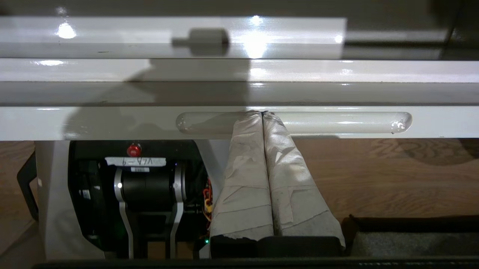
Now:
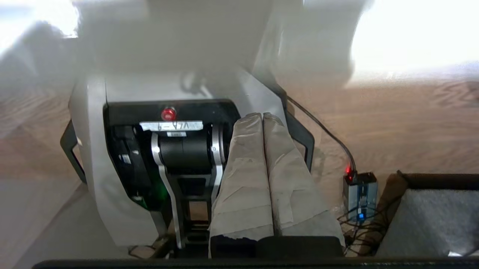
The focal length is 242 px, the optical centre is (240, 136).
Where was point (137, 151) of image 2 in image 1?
[98, 187]
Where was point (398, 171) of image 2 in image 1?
[350, 215]
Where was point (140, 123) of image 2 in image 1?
[106, 158]
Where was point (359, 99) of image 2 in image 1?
[311, 147]
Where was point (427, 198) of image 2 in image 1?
[374, 240]
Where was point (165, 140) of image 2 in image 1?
[128, 176]
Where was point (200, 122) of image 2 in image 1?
[164, 159]
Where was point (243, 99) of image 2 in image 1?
[204, 140]
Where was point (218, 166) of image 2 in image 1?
[179, 203]
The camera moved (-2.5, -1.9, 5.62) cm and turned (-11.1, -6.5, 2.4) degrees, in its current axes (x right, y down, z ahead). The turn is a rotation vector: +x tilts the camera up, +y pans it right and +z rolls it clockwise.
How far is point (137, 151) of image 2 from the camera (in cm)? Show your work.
In image 1: (98, 187)
Lens distortion: small
Without the rotation = (98, 187) rotated by (11.1, 6.5, -2.4) degrees = (137, 143)
Parallax in y = 143 - 151 = -8 px, too small to triangulate
Depth by eye ~ 57.0 cm
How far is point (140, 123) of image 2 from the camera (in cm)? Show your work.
In image 1: (106, 158)
Lens distortion: small
Without the rotation = (106, 158) rotated by (11.1, 6.5, -2.4) degrees = (140, 116)
Parallax in y = 116 - 123 = -7 px, too small to triangulate
Depth by eye ~ 48.7 cm
